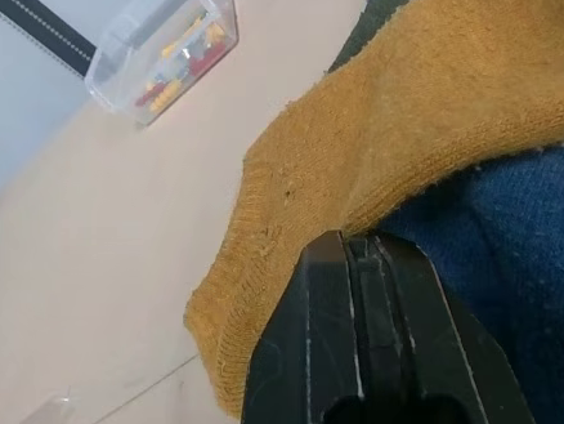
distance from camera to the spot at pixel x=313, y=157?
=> Around 13.7 centimeters
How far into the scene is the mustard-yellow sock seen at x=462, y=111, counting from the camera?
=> Around 9.0 centimeters
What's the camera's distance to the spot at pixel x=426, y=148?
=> Around 8.5 centimeters
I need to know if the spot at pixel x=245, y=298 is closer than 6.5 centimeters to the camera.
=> Nope
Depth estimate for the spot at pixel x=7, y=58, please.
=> Around 63.6 centimeters
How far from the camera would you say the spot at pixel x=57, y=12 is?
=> Around 60.7 centimeters
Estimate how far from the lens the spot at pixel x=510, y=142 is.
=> Around 8.0 centimeters
